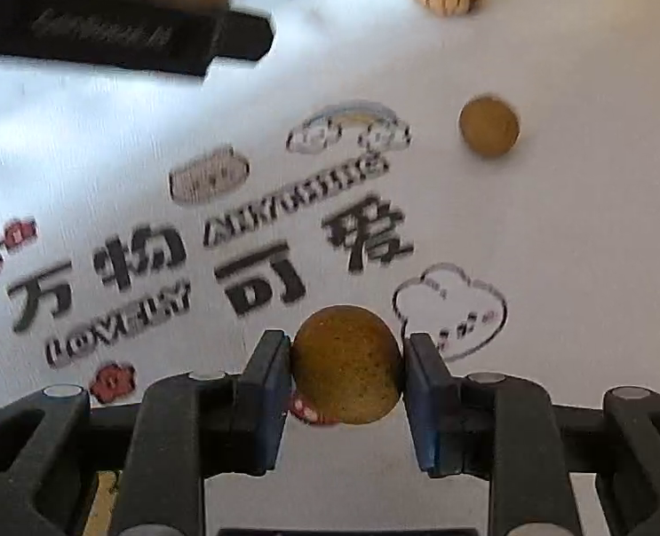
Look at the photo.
Judging by depth only, is the spot at pixel (323, 53) nearer to the viewer than the spot at pixel (169, 500)?
A: Yes B: No
Answer: B
Now determine: the spot at pixel (186, 493) or the spot at pixel (14, 134), which is farther from the camera?
A: the spot at pixel (14, 134) B: the spot at pixel (186, 493)
Answer: A
What's the range from the camera to the spot at pixel (258, 502)?
A: 29.1 cm B: 14.5 cm C: 20.6 cm D: 10.3 cm
Answer: C
